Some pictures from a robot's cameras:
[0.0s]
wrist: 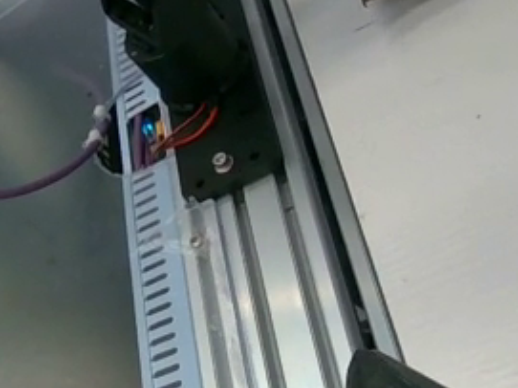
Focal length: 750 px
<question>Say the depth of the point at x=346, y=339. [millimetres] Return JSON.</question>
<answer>{"value_mm": 394}</answer>
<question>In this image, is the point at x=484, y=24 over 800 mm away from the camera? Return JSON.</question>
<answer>{"value": false}</answer>
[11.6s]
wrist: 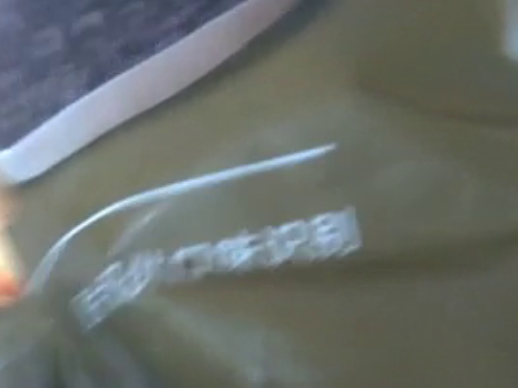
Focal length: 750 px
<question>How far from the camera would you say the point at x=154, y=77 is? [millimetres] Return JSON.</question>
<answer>{"value_mm": 94}</answer>
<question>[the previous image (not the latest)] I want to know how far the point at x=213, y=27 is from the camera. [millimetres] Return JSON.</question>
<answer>{"value_mm": 485}</answer>
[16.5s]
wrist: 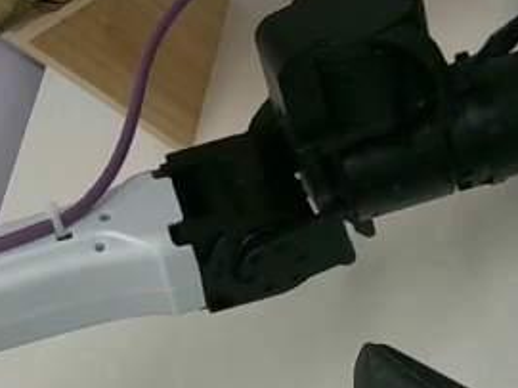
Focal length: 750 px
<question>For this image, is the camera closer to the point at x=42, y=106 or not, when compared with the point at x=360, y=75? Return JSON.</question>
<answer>{"value": false}</answer>
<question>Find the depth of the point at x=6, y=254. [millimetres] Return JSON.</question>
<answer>{"value_mm": 358}</answer>
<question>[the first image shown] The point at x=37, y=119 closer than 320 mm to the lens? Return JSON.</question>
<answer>{"value": false}</answer>
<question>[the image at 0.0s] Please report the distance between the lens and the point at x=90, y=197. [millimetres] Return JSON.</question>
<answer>{"value_mm": 550}</answer>
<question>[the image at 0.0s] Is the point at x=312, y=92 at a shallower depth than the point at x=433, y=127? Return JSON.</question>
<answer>{"value": false}</answer>
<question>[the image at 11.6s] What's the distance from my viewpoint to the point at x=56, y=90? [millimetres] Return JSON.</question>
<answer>{"value_mm": 99}</answer>
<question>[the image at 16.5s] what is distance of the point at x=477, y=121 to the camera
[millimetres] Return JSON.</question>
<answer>{"value_mm": 359}</answer>
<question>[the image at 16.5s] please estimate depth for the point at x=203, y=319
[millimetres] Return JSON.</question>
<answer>{"value_mm": 627}</answer>
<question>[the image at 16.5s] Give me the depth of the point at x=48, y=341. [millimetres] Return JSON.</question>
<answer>{"value_mm": 772}</answer>
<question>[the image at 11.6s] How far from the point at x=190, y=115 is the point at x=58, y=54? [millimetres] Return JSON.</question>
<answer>{"value_mm": 22}</answer>
